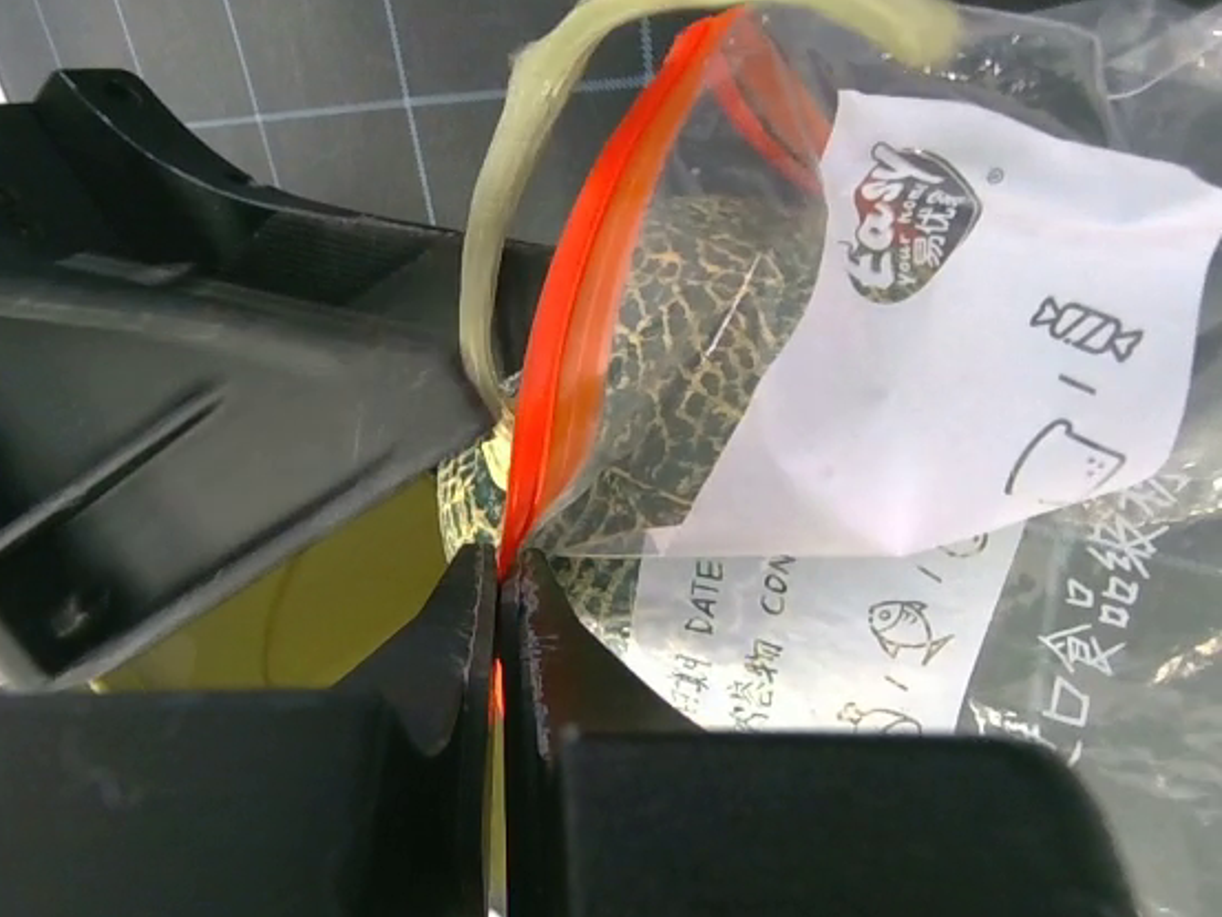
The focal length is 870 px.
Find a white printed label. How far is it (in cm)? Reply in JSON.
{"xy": [984, 365], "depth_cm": 14.0}
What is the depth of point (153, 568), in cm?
12.1
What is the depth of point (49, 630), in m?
0.127
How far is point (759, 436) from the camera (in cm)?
14.4
